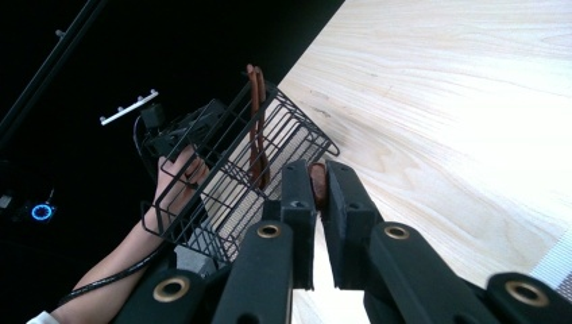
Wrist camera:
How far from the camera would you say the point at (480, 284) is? 0.215 meters
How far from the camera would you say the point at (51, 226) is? 1.029 meters
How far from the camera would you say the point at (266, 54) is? 1.097 meters
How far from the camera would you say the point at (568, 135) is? 0.223 meters
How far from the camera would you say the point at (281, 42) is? 1.095 meters
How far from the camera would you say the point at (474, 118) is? 0.281 meters
